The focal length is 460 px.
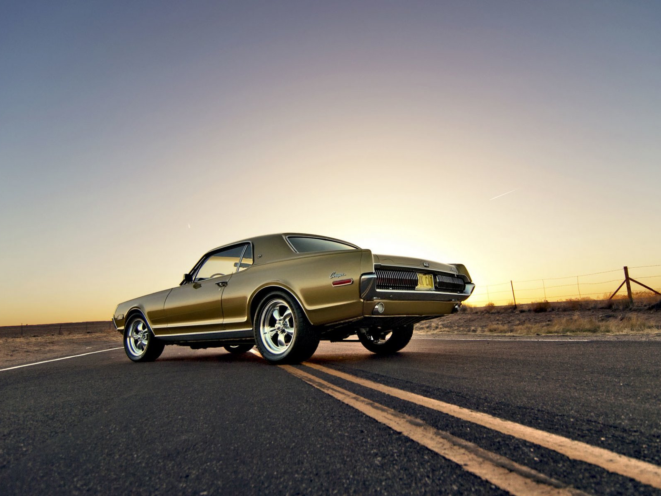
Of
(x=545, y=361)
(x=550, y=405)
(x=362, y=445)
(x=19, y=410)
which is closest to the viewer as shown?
(x=362, y=445)

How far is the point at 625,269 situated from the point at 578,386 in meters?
19.0

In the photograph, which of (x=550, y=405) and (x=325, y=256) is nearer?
(x=550, y=405)

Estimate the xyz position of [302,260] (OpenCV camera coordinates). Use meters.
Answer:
(-0.33, 0.16, 5.55)

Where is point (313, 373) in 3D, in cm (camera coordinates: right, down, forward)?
(-17, 128, 465)

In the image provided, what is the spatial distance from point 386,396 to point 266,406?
824 mm

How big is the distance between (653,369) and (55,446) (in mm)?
4307

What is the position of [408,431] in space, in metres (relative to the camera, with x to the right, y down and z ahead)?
(0.38, 0.88, 2.16)

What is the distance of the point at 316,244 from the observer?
6.38 meters

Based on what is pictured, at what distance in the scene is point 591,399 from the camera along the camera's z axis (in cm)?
265

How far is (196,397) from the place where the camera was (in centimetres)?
368

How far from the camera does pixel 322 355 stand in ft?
23.0

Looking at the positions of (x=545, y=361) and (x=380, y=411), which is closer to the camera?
(x=380, y=411)

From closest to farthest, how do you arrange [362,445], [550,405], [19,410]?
1. [362,445]
2. [550,405]
3. [19,410]

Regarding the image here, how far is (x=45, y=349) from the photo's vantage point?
18.7 meters

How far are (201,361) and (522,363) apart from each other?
477cm

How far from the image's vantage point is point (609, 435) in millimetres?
1897

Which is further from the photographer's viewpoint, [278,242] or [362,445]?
[278,242]

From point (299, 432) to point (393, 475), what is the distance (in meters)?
0.85

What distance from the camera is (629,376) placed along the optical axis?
340 cm

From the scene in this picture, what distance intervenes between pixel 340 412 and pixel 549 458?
53.6 inches

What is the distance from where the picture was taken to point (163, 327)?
7753 mm

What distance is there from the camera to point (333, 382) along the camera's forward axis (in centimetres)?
390
